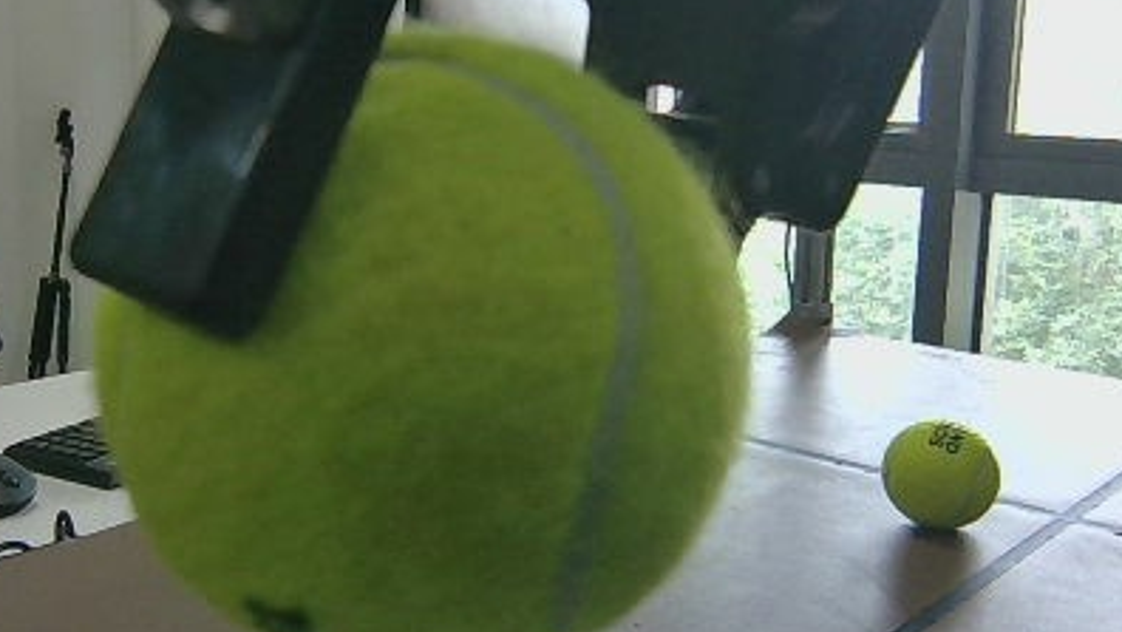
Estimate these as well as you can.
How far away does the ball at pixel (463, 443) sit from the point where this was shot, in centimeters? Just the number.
13.5
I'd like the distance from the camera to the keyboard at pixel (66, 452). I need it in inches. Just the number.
47.9
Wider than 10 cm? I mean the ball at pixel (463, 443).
No
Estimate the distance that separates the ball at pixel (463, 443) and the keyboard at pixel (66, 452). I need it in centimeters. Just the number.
114.0
